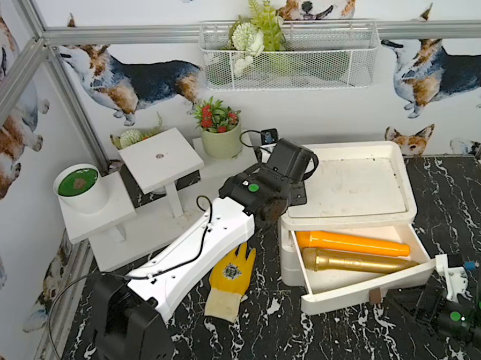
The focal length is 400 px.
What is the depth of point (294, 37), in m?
0.936
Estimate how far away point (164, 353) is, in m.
0.497
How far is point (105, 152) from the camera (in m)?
1.226
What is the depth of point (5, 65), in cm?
82.6
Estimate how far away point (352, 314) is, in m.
0.923
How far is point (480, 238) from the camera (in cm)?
105.4
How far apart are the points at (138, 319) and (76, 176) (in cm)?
57.3
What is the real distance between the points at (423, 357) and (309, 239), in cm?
36.2
